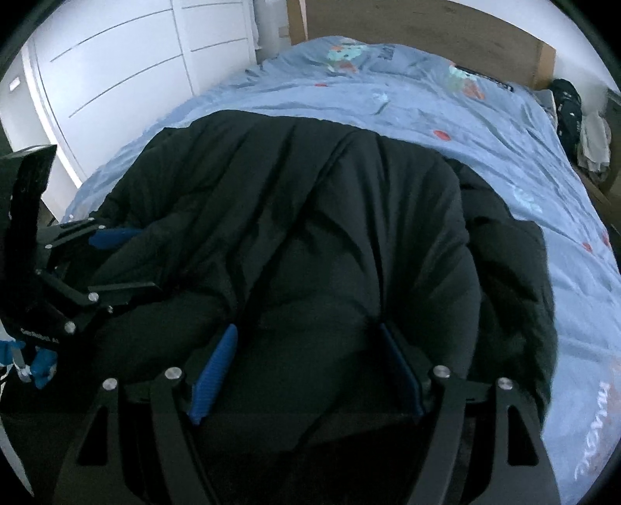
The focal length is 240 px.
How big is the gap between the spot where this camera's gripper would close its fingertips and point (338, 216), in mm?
64

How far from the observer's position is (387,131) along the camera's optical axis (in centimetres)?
36.7

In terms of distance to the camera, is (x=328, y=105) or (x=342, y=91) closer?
(x=328, y=105)

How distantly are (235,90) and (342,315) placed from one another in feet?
2.78

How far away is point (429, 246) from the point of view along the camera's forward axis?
0.12 meters

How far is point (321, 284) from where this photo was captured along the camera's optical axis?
0.12m

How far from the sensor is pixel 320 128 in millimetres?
168

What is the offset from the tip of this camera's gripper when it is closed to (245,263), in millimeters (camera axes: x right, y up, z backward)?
(-35, 36, -1)

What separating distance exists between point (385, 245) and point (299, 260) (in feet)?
0.16

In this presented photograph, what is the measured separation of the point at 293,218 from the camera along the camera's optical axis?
141 millimetres

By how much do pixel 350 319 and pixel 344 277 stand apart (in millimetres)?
21

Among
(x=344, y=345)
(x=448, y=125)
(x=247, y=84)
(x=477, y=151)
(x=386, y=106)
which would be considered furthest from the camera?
(x=247, y=84)

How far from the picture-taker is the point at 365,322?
11.1cm

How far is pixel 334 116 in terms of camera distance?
41.5 cm

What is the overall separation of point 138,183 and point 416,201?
0.812 ft

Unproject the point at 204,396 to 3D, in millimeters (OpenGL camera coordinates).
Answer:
(-35, -45, -67)

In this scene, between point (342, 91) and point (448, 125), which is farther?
point (342, 91)

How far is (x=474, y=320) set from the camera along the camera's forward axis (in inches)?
3.99

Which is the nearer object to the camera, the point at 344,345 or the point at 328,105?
the point at 344,345

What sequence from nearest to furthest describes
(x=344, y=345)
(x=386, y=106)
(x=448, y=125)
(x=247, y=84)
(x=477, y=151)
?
1. (x=344, y=345)
2. (x=477, y=151)
3. (x=448, y=125)
4. (x=386, y=106)
5. (x=247, y=84)

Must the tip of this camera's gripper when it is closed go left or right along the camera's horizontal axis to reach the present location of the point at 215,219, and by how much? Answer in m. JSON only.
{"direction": "left", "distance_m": 0.060}

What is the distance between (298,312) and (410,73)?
1.03m

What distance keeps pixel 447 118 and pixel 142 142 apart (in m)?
0.78

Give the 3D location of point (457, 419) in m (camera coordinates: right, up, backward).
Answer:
(0.044, -0.046, -0.048)

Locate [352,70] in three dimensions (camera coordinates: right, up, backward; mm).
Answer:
(176, 754, -705)

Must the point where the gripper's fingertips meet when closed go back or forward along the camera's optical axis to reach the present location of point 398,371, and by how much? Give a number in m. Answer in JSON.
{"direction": "back", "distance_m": 0.048}

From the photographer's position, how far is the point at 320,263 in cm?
12.2
